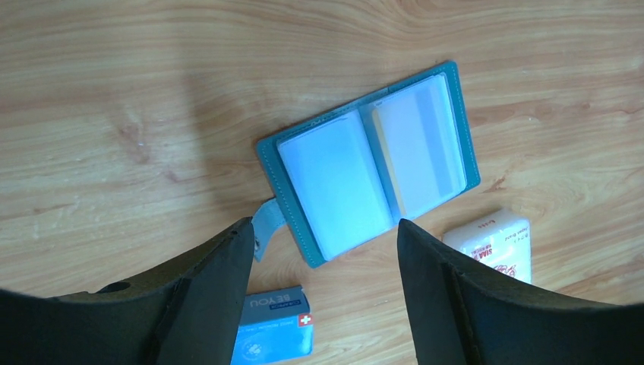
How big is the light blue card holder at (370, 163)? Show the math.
True size ≈ 16.6 cm
Edges: (270, 211), (468, 127)
Size in the image = √((468 − 270)² + (211 − 127)²) = 215 px
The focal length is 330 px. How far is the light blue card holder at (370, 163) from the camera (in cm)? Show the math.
Depth = focal length × true size ÷ size in the image = 330 × 16.6 ÷ 215 = 25.5 cm
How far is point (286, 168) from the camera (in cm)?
21.4
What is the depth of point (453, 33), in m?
0.24
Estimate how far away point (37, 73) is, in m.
0.17
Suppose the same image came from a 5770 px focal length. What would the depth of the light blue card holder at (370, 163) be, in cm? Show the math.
Depth = focal length × true size ÷ size in the image = 5770 × 16.6 ÷ 215 = 445.5 cm
